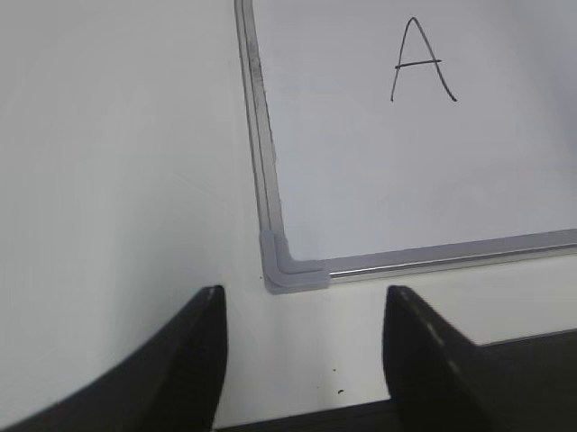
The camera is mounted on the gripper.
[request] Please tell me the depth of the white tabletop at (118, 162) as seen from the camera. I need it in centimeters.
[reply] About 36.5 centimeters.
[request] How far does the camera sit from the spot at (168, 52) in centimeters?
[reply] Estimated at 42.7 centimeters.
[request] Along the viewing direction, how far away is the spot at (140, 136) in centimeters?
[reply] Its depth is about 37.9 centimeters.
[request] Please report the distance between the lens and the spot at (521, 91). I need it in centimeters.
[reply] Depth: 41.5 centimeters.
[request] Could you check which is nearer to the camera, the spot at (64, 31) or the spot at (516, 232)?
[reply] The closer one is the spot at (516, 232).
